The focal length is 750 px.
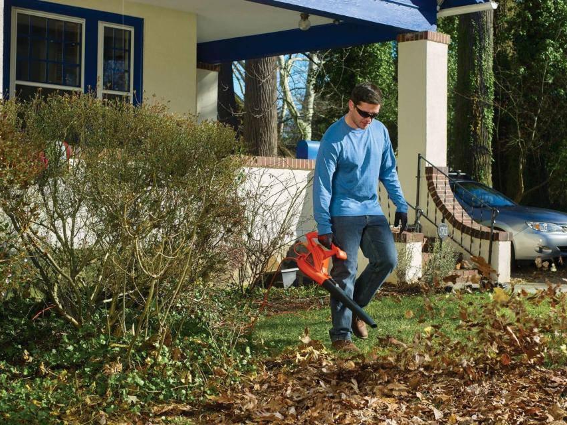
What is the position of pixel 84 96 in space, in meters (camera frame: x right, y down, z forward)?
(-1.50, -0.88, 5.73)

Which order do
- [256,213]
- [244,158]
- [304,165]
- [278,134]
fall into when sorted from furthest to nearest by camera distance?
1. [278,134]
2. [304,165]
3. [256,213]
4. [244,158]

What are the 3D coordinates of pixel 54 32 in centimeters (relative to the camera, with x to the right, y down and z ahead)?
(-331, -259, 1094)

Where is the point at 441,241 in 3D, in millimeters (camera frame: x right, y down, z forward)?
(2177, 399, 10401)

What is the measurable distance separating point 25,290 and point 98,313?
707 mm

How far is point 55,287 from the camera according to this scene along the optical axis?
5845 mm

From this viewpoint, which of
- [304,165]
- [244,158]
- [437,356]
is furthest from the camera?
[304,165]

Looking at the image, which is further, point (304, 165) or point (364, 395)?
point (304, 165)

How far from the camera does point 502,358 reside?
202 inches

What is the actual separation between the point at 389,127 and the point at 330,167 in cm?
2052

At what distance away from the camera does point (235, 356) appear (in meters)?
5.45

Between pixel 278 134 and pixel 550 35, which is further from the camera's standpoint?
pixel 278 134

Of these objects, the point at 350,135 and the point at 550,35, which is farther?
the point at 550,35

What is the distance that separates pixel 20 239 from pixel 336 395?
2771 mm

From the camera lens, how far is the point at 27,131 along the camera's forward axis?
217 inches

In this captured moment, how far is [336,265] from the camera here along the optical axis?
579cm

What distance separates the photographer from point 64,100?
564cm

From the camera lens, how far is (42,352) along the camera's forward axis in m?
5.56

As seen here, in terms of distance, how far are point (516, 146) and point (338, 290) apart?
17950mm

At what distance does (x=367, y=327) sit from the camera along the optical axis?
674 centimetres

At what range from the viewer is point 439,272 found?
9435 millimetres

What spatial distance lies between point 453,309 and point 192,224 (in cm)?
347

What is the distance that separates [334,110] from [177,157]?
2057 centimetres
